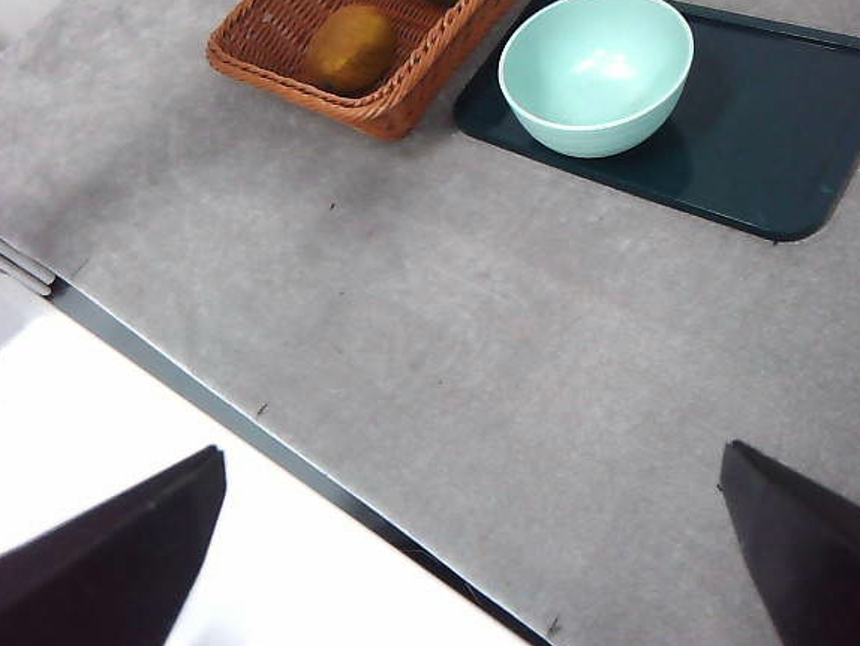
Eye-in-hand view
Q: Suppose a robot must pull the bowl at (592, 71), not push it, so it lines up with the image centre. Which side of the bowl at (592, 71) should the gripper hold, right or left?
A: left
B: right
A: A
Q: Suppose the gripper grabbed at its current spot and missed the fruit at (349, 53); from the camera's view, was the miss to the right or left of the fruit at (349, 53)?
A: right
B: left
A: A
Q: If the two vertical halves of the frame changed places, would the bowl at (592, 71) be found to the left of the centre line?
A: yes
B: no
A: A
